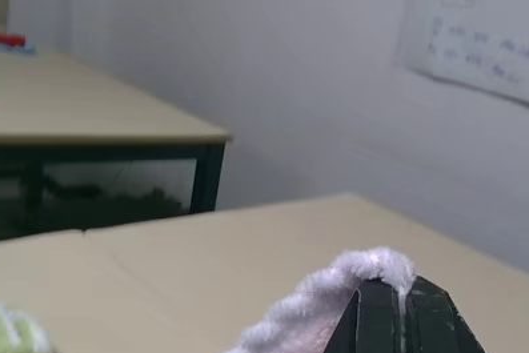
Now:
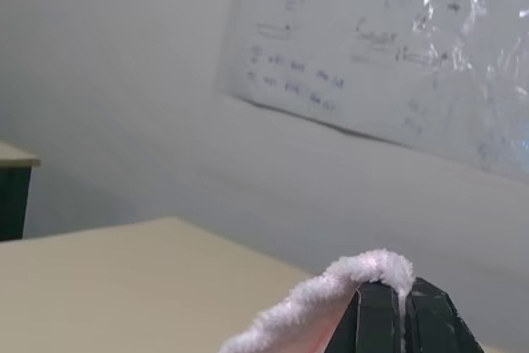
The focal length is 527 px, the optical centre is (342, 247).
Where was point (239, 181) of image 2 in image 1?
[412, 158]
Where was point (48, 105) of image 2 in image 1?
[236, 85]
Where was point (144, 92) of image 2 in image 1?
[323, 69]
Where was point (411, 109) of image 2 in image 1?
out of view
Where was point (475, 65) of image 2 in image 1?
out of view
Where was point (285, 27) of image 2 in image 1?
out of view
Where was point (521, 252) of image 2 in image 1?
out of view
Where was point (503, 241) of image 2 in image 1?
out of view
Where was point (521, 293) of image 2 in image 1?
out of view
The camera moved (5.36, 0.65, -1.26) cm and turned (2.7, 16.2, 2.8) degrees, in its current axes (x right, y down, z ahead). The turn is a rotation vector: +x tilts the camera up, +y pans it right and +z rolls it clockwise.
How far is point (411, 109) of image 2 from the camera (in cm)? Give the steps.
Match in image 1: out of view, so can't triangulate
Depth by eye ≈ 118.8 cm
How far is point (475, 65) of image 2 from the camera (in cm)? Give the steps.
Match in image 1: out of view, so can't triangulate
Depth by eye ≈ 113.8 cm
